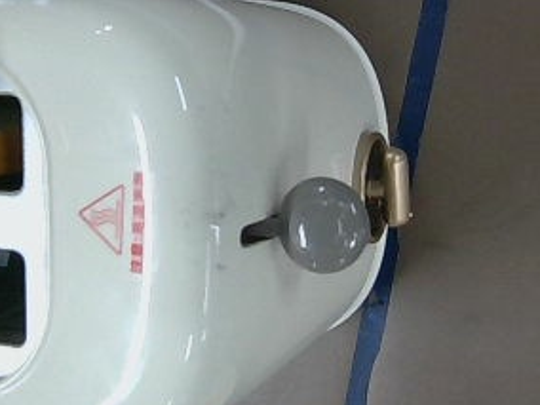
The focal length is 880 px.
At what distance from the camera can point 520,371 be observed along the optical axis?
34.6 cm

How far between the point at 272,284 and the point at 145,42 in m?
0.07

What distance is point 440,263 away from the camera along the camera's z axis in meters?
0.35

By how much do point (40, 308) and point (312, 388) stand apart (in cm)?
17.4

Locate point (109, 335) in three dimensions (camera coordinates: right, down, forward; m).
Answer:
(-0.040, 0.033, 0.220)

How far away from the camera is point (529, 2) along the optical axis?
1.071ft

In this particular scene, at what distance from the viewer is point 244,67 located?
23.6 cm

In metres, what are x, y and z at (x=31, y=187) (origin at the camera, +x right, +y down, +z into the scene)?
(-0.062, -0.004, 0.227)

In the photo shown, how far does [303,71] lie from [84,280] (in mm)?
98

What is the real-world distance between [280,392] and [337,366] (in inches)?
1.16

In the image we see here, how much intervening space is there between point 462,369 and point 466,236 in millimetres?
53

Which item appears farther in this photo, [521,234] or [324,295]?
[521,234]

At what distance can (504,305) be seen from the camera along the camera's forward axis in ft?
1.13

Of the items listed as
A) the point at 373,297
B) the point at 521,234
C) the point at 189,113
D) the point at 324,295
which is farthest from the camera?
the point at 373,297

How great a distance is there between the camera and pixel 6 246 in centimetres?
23.3

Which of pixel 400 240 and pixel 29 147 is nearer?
pixel 29 147

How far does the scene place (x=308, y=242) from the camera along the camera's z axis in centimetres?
22.0

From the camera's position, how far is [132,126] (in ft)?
0.68

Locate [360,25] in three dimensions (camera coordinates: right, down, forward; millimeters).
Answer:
(36, -71, 350)

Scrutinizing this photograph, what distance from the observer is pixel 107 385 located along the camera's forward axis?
0.22 metres

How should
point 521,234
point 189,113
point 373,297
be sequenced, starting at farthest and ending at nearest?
1. point 373,297
2. point 521,234
3. point 189,113

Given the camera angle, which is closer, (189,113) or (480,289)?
(189,113)

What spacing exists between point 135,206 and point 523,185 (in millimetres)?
179
